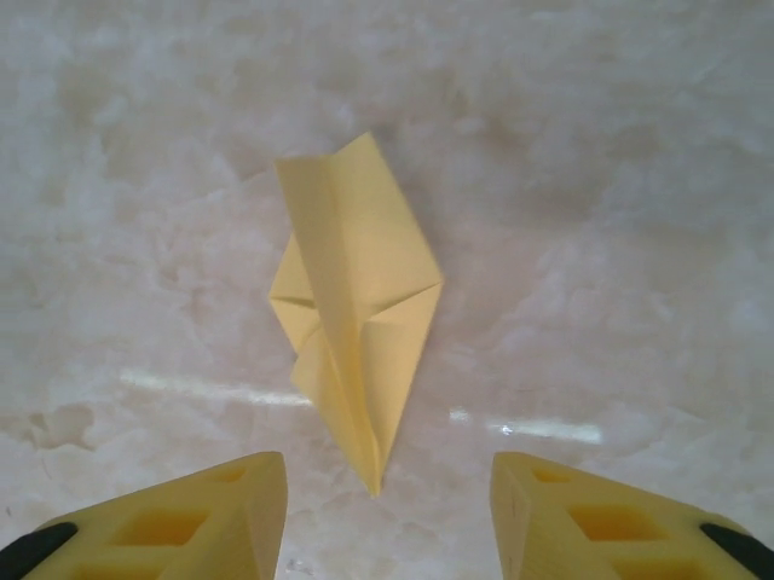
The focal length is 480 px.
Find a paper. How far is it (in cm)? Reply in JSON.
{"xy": [356, 289], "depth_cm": 28.2}
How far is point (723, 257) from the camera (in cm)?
28.7
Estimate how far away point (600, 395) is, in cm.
27.4
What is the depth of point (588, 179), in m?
0.295
